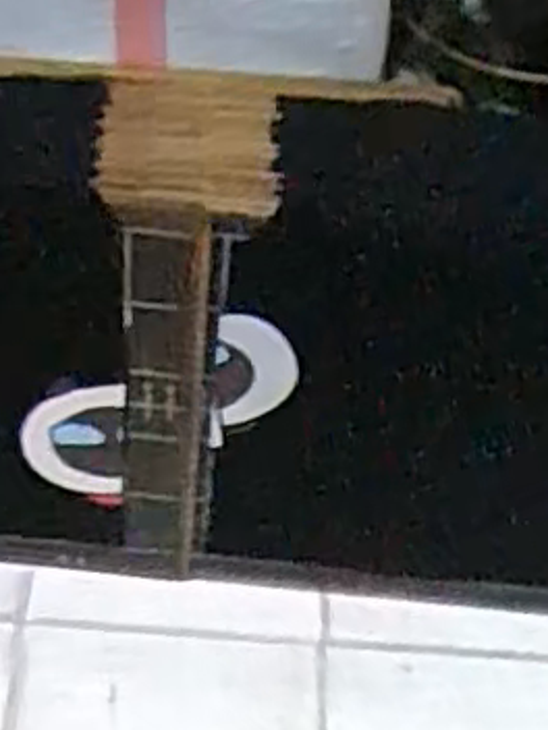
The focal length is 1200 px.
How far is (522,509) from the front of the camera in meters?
1.594

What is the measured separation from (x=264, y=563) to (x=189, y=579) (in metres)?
0.107

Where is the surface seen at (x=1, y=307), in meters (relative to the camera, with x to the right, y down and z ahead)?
(-0.340, -0.071, 1.475)

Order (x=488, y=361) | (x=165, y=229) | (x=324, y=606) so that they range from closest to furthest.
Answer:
(x=165, y=229) < (x=488, y=361) < (x=324, y=606)

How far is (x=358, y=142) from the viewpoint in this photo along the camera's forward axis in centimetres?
139.0

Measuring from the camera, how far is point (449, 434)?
5.111 feet

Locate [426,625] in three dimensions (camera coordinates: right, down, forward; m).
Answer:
(0.202, 0.347, 1.640)

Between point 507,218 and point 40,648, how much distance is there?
2.657 feet

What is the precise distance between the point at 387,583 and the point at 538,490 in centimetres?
24.6

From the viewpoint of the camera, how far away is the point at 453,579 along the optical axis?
166.5cm

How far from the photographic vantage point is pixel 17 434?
61.96 inches

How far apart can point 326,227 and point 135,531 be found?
54.2cm

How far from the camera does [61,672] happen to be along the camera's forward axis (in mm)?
1555

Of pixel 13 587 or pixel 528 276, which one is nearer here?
pixel 528 276

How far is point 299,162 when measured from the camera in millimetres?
1432

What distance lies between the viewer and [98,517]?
1.641 meters

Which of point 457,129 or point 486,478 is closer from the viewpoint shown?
point 457,129

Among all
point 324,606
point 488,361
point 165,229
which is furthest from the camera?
point 324,606

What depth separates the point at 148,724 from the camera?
151.2cm

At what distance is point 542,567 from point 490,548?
0.073 m

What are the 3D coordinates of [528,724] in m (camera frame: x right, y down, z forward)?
(0.314, 0.447, 1.540)

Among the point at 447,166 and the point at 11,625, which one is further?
the point at 11,625

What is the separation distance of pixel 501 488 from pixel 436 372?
0.198 metres
